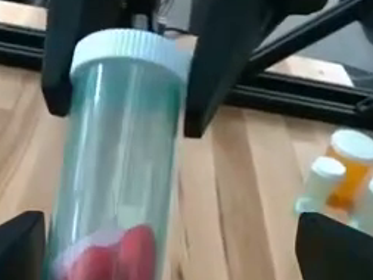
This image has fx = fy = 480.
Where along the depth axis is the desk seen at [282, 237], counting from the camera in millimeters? About 443 mm.
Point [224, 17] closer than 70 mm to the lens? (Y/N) N.
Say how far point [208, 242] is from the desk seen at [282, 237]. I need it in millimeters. About 73 mm.
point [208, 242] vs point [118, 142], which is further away Point [208, 242].
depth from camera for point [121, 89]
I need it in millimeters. About 96 mm.
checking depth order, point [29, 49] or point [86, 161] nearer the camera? Point [86, 161].
